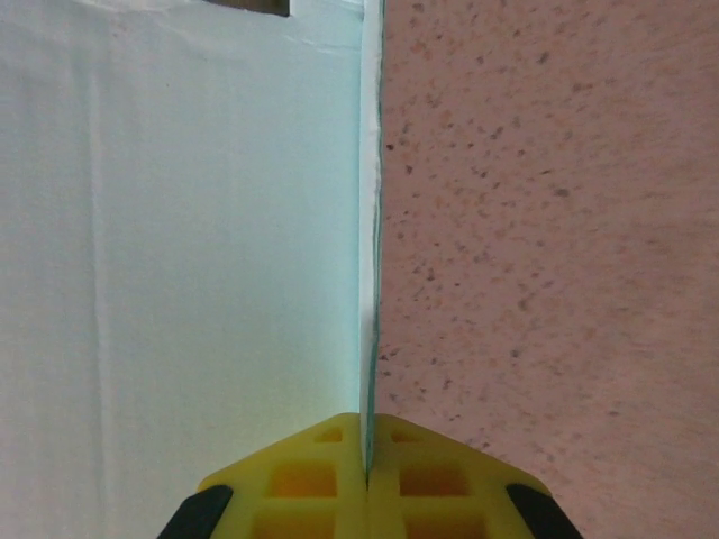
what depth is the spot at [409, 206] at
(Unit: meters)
0.127 meters.

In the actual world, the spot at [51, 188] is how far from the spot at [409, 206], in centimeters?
Roughly 8.5 centimeters.

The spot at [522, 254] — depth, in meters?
Approximately 0.153 meters.

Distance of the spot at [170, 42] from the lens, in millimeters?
92 millimeters.

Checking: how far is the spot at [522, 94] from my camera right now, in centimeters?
I'd say 14.6 centimeters.

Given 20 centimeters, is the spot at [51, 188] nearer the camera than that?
yes

